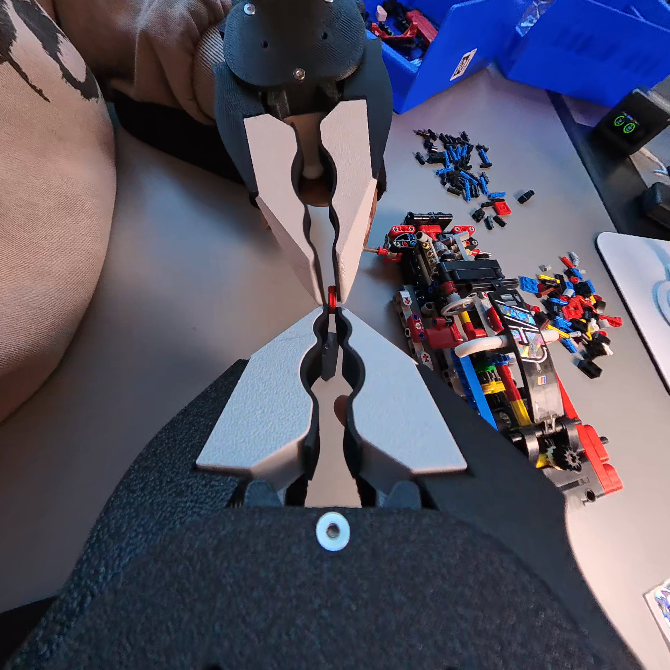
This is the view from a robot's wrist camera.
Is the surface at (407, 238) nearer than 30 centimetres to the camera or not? Yes.
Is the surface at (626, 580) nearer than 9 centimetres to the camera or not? No.
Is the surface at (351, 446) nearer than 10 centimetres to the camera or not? Yes.
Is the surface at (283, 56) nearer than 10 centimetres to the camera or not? No.
